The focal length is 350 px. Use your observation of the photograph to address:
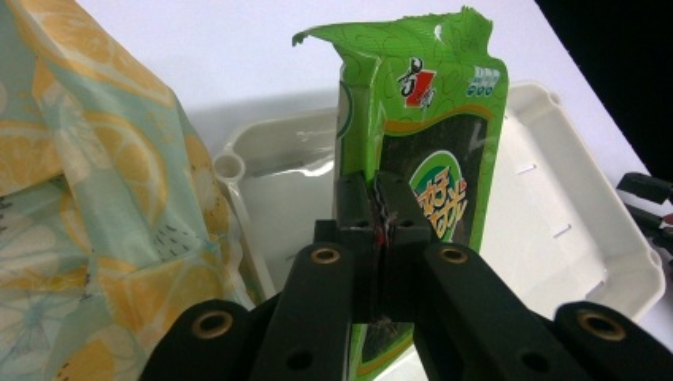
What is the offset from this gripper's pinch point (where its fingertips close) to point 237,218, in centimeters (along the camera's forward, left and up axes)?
(4.8, 5.6, -0.5)

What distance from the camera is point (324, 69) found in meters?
0.270

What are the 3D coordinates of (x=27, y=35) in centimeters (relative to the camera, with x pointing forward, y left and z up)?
(8.3, 7.5, 3.8)

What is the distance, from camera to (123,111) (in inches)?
3.47

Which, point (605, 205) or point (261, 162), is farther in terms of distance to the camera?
point (605, 205)

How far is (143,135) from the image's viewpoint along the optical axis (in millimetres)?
91

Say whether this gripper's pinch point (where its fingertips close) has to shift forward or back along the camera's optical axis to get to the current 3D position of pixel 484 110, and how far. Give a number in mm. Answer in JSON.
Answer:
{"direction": "forward", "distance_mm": 40}

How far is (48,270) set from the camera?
13.7cm

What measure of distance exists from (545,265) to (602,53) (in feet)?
1.575

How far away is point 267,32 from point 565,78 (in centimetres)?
37.6

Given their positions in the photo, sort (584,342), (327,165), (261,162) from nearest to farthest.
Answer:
1. (584,342)
2. (261,162)
3. (327,165)

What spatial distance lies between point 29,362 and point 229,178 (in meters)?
0.104

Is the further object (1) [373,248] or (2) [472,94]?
(2) [472,94]

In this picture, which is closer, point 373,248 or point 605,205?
point 373,248

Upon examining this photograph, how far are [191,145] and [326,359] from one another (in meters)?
0.119

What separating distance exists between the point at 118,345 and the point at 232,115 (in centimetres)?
14.5

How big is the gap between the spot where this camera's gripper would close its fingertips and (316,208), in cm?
11.0

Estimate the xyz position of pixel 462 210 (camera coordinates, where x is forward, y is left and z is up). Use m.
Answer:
(0.167, -0.061, -0.009)

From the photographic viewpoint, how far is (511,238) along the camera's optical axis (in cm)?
27.9

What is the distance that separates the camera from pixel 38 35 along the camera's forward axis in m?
0.082

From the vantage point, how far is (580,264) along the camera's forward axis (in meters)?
0.301

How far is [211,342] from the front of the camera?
2.15 inches

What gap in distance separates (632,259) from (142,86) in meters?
0.379

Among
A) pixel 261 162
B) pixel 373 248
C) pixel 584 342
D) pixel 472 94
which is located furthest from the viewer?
pixel 261 162

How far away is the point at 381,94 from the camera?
10.8cm

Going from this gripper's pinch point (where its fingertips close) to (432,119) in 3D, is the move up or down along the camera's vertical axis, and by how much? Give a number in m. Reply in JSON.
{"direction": "up", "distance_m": 0.035}

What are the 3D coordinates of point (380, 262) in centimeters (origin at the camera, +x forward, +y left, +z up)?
(8.5, -1.1, -1.8)
